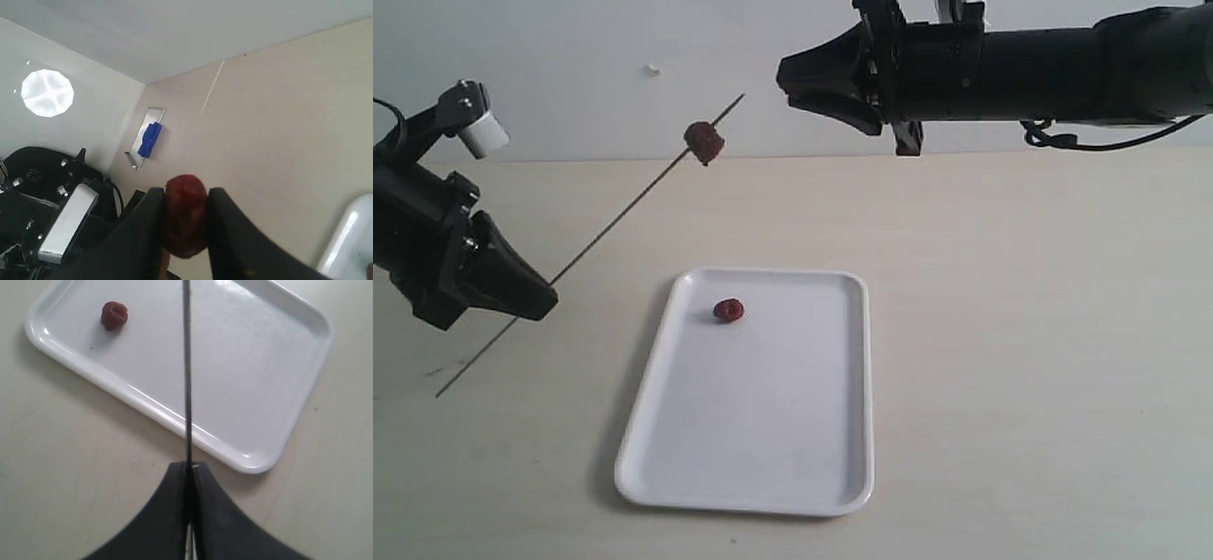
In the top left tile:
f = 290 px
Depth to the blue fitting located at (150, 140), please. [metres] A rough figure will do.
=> Close to 1.23 metres.
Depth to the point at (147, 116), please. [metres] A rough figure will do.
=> Close to 1.59 metres.
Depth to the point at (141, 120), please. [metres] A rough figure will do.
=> Close to 1.69 metres.
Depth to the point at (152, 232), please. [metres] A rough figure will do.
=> Close to 0.09 metres.
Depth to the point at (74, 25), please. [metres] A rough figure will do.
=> Close to 1.21 metres.
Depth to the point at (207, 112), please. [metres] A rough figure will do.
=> Close to 0.83 metres.
